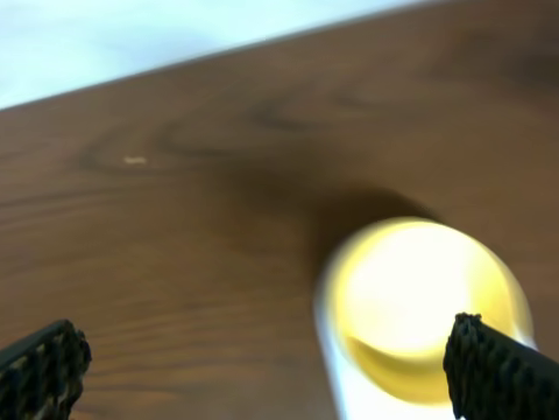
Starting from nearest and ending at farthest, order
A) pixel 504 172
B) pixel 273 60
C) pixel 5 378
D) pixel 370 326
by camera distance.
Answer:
pixel 5 378 < pixel 370 326 < pixel 504 172 < pixel 273 60

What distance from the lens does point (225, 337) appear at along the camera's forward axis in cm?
32.1

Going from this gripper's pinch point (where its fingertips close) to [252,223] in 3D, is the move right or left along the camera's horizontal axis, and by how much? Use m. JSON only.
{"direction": "left", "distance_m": 0.022}

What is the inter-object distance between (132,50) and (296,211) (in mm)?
259

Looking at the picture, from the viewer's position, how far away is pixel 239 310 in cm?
32.8

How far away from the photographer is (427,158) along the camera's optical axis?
37.0 centimetres

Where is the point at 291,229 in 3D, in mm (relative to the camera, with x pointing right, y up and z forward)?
(11, -18, 352)

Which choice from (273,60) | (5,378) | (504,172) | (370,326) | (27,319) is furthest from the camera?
(273,60)

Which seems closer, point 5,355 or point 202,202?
point 5,355

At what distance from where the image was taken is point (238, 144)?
38.6cm

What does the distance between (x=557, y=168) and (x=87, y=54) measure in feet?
1.599

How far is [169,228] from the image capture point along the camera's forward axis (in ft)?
1.174

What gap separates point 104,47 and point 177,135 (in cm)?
12.7

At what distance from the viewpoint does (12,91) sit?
0.415 m

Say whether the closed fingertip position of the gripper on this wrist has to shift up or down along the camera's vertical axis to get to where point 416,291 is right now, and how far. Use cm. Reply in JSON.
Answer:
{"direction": "down", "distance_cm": 2.6}

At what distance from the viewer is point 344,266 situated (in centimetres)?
27.5

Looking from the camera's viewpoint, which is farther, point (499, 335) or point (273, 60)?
point (273, 60)

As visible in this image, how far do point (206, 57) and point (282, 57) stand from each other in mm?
86

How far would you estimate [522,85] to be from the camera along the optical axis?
394mm

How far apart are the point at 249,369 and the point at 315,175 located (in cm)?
18.4

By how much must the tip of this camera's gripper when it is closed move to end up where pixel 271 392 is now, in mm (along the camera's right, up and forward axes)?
(-3, -114, 209)

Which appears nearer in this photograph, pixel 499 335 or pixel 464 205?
pixel 499 335

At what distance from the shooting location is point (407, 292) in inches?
11.05

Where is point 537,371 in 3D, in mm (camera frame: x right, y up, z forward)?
(48, -30, 71)

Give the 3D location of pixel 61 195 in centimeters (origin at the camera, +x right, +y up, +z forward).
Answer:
(-22.2, 1.5, 37.6)

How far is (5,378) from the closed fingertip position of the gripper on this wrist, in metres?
0.054

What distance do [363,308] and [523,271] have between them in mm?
157
